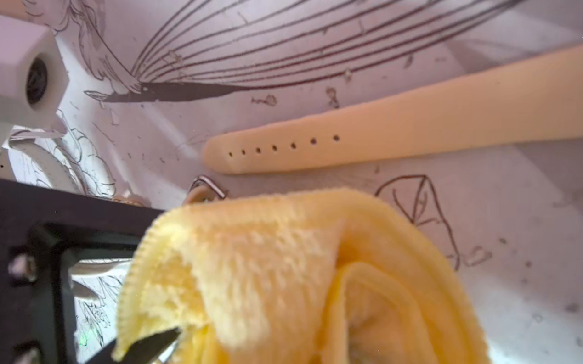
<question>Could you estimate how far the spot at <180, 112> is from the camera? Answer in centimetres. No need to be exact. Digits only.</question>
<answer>12</answer>
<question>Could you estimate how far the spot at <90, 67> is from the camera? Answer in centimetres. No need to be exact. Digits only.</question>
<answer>14</answer>
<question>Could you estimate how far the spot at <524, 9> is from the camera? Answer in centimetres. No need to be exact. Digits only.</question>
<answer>6</answer>
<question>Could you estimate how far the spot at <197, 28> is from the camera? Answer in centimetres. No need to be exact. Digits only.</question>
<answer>10</answer>
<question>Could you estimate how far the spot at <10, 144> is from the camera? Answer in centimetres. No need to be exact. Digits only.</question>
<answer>17</answer>
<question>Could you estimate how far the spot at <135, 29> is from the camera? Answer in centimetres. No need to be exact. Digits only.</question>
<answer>11</answer>
